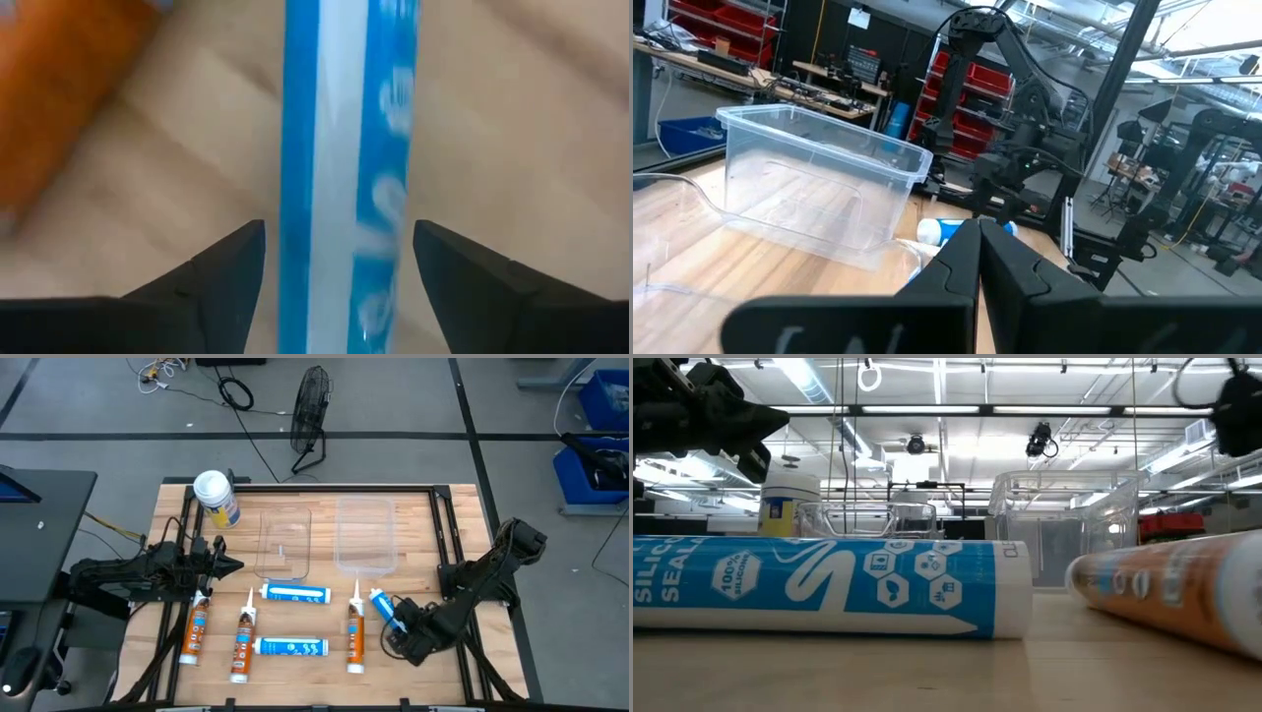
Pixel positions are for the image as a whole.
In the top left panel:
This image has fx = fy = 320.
Q: how far are the fingertips from the tube @ (343, 177)? (Unit: millimetres) No need to be exact. Answer: about 23 mm
